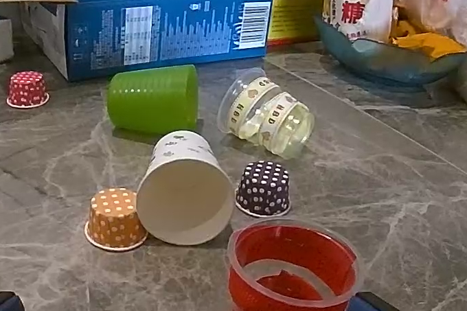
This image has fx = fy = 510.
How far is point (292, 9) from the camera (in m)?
0.77
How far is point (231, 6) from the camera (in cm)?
67.4
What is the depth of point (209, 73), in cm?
67.6
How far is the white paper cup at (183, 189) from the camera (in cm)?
36.9
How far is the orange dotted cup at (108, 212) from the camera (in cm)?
37.5
